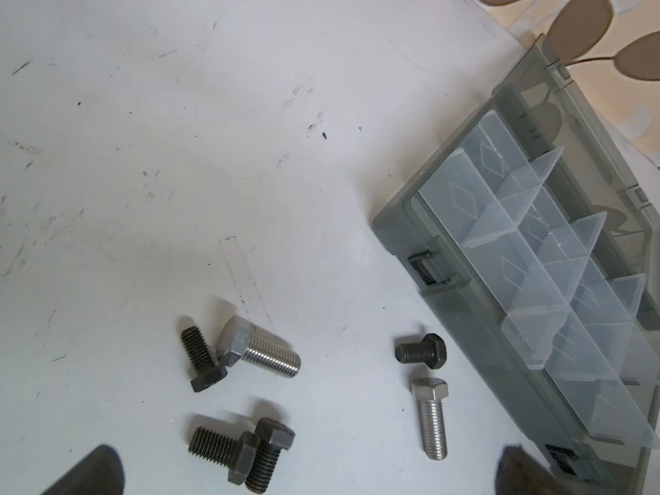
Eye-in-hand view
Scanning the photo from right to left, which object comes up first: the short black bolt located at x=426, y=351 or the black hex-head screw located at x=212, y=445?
the short black bolt
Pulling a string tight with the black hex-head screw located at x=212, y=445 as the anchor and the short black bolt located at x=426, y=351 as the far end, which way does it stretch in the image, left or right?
right
